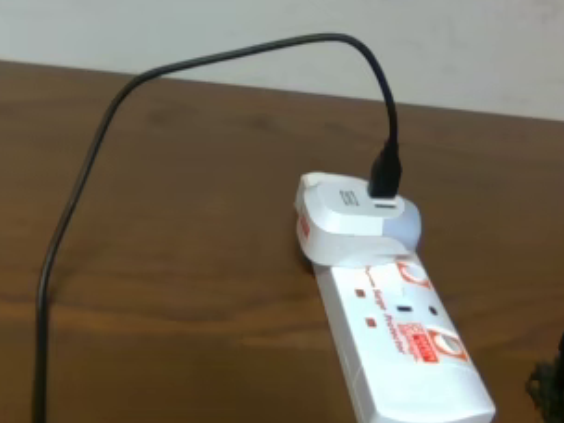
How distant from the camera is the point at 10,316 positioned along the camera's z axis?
0.306 m

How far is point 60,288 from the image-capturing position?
329mm

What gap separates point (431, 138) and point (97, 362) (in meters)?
0.382

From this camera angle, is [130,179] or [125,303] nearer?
[125,303]

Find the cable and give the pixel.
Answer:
[45, 279]

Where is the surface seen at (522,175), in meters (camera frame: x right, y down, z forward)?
(0.206, -0.032, 0.536)

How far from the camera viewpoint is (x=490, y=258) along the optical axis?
42.5cm

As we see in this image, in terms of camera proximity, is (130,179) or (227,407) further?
(130,179)

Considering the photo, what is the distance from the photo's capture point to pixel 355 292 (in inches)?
13.35

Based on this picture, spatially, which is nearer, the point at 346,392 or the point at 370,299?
the point at 346,392

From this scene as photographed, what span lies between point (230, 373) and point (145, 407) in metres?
0.046

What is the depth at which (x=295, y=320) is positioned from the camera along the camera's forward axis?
0.343 metres

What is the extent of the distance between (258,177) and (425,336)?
189 millimetres

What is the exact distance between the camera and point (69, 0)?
1.808 ft

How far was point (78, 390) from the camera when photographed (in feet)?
0.916

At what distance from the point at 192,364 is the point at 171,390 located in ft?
0.061

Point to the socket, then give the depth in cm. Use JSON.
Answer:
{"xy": [403, 338], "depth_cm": 31.5}

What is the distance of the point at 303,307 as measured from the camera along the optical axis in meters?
0.353

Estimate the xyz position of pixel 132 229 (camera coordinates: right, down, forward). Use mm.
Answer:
(-96, 11, 381)
